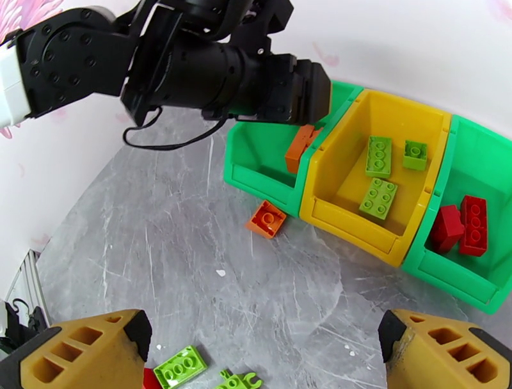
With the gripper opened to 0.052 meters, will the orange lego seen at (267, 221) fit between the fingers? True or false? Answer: True
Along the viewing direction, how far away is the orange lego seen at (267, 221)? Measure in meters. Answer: About 0.311 meters
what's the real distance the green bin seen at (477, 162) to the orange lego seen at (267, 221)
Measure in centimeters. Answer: About 27.6 centimeters
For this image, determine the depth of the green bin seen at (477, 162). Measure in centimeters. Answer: About 24.4 centimeters
